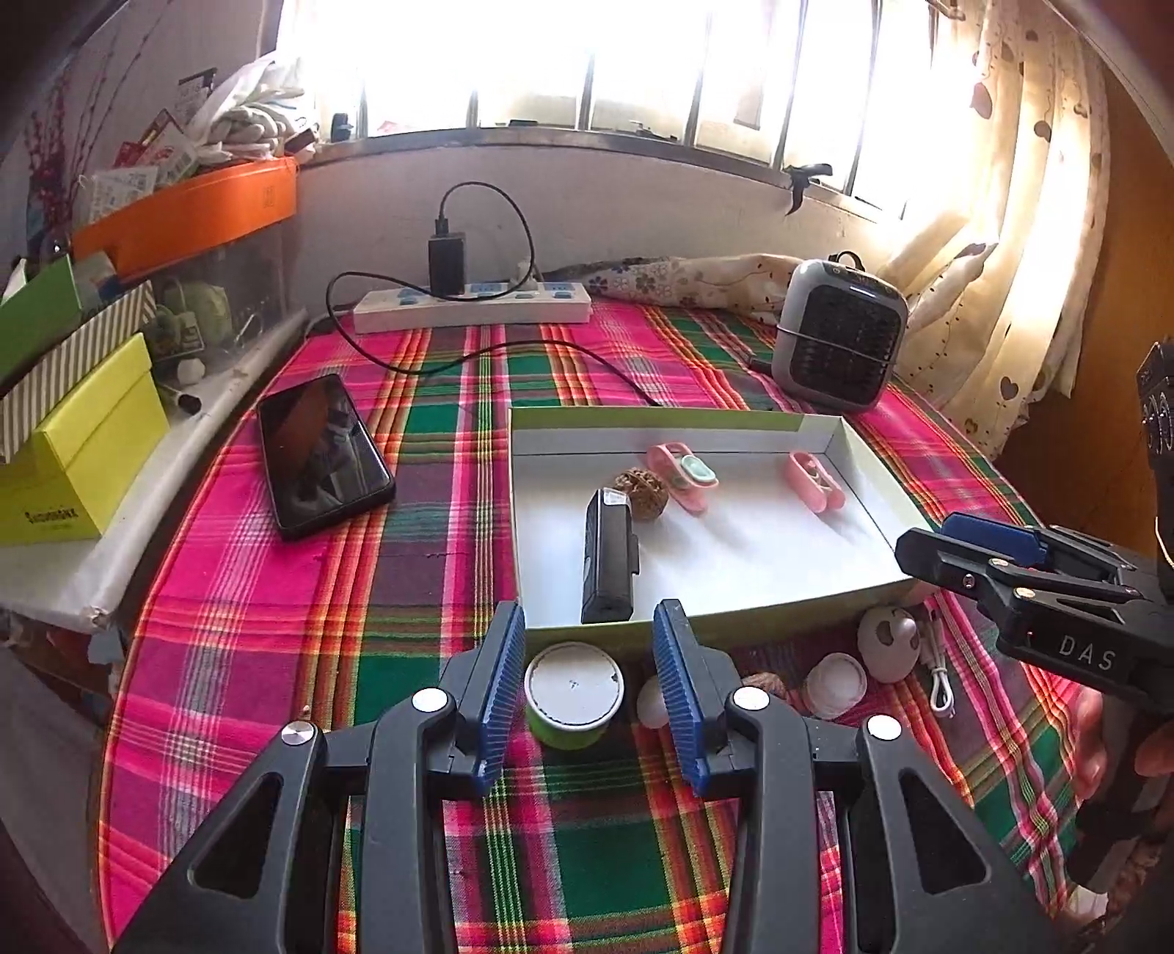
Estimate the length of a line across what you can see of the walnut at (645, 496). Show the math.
True size ≈ 2.9 cm
Endpoints: (628, 469), (658, 516)
Size in pixels = √((658 - 628)² + (516 - 469)²) = 56 px
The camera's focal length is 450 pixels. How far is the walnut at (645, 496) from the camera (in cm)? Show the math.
Distance = focal length · true size / size in pixels = 450 · 2.9 / 56 = 23.3 cm
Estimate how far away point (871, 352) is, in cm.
33.1
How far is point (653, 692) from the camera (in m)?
0.156
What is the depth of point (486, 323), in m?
0.437
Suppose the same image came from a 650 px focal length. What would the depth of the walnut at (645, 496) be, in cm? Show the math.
Distance = focal length · true size / size in pixels = 650 · 2.9 / 56 = 33.7 cm
